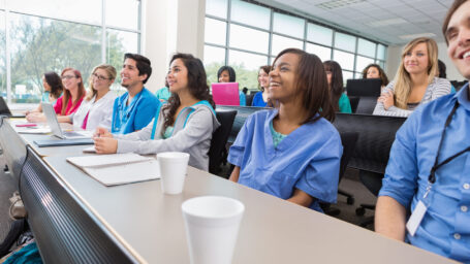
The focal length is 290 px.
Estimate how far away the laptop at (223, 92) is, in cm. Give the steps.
Endpoints: (211, 94), (239, 94)
True span ≈ 31.3 cm
Span in pixels = 239 - 211 = 28 px
Depth = focal length × true span / span in pixels = 290 × 31.3 / 28 = 324.2 cm
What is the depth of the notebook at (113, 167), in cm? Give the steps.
Endpoints: (68, 162), (157, 160)
True span ≈ 30.3 cm
Span in pixels = √((157 - 68)² + (162 - 160)²) = 89 px
Depth = focal length × true span / span in pixels = 290 × 30.3 / 89 = 98.7 cm
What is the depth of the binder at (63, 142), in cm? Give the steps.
Endpoints: (34, 144), (92, 140)
True span ≈ 28.4 cm
Span in pixels = √((92 - 34)² + (144 - 140)²) = 58 px
Depth = focal length × true span / span in pixels = 290 × 28.4 / 58 = 142.0 cm
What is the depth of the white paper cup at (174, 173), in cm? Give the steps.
Endpoints: (172, 151), (172, 194)
True span ≈ 10.9 cm
Span in pixels = 194 - 151 = 43 px
Depth = focal length × true span / span in pixels = 290 × 10.9 / 43 = 73.5 cm
